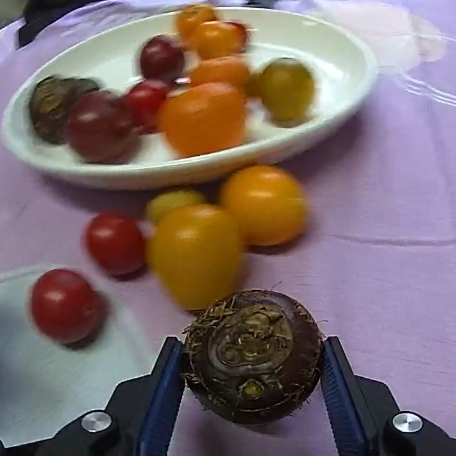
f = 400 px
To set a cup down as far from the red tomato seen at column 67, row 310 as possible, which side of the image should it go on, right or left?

right

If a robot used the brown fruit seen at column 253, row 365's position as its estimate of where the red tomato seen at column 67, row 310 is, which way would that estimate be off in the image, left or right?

right

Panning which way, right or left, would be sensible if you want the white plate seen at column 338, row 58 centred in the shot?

right

